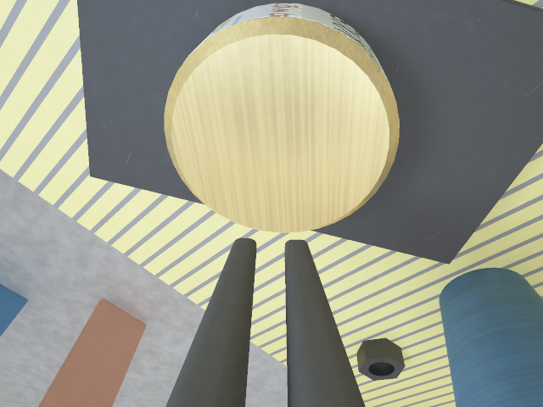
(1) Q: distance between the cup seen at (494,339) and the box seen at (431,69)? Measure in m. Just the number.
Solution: 0.151
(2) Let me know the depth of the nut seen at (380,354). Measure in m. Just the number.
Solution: 0.290
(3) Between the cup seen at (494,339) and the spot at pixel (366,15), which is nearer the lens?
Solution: spot at pixel (366,15)
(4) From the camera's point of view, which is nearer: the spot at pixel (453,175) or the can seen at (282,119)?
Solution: can seen at (282,119)
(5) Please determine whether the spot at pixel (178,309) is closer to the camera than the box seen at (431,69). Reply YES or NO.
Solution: NO
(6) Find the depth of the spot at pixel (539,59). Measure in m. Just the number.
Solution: 0.139
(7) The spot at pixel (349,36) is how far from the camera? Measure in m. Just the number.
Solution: 0.114
